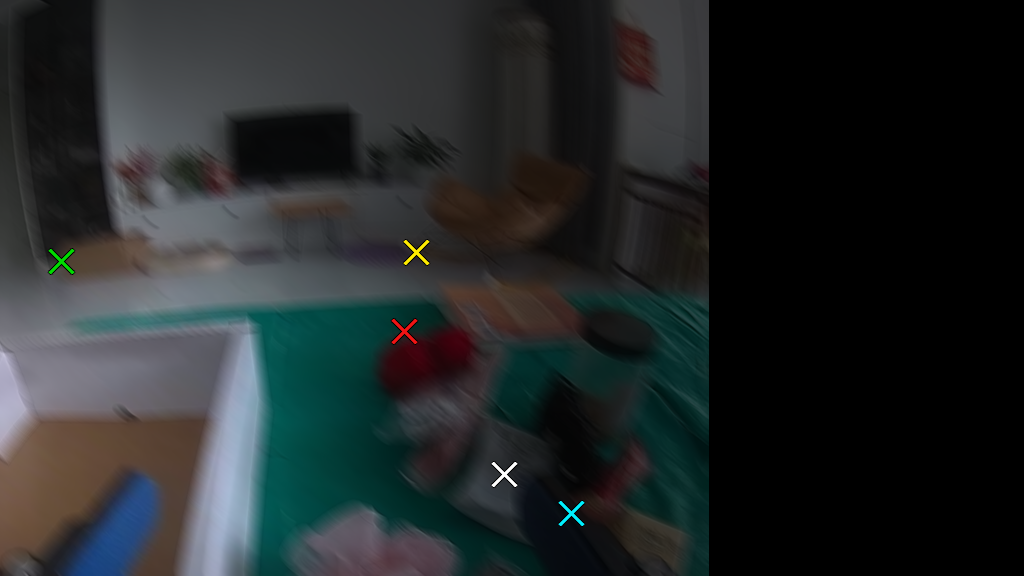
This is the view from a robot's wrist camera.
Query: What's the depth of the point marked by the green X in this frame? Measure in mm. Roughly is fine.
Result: 2512
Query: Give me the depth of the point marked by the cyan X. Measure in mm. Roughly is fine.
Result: 77
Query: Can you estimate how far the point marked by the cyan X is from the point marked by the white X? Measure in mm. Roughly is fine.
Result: 263
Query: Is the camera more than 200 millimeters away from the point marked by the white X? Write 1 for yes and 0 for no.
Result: 1
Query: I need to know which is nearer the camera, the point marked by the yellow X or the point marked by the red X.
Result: point marked by the red X
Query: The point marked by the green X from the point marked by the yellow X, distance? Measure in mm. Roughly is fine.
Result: 2452
